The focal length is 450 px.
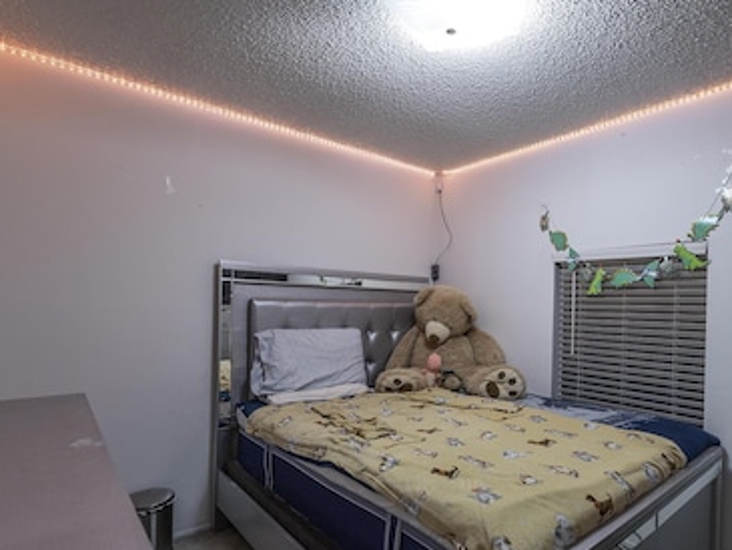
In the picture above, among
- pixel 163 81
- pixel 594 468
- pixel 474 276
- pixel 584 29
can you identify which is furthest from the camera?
pixel 474 276

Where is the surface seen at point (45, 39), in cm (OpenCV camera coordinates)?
(-127, -95, 220)

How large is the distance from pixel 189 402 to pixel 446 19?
7.38 feet

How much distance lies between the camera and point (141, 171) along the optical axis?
2.58 meters

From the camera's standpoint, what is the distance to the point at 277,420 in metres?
2.13

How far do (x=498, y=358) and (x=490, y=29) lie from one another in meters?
1.88

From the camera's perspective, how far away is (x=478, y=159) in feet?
10.5

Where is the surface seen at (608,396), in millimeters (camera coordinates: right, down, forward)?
(1397, 697, 2292)

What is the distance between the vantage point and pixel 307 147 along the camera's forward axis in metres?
3.06

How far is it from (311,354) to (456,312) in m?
0.97

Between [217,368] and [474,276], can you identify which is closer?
[217,368]

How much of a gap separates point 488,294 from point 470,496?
2071 mm

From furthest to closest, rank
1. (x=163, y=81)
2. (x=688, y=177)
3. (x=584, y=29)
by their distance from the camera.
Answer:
(x=163, y=81) > (x=688, y=177) > (x=584, y=29)

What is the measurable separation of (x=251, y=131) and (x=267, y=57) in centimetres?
79

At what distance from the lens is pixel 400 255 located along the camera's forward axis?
3406mm

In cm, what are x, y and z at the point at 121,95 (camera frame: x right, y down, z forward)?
(-116, -87, 257)

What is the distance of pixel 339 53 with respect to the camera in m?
2.03

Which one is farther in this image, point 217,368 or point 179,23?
point 217,368

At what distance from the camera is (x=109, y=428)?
2412 millimetres

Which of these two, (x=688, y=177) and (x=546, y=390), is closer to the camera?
(x=688, y=177)

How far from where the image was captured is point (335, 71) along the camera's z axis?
85.9 inches

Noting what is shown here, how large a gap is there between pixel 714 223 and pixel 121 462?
313cm

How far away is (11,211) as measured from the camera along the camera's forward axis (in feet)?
7.57
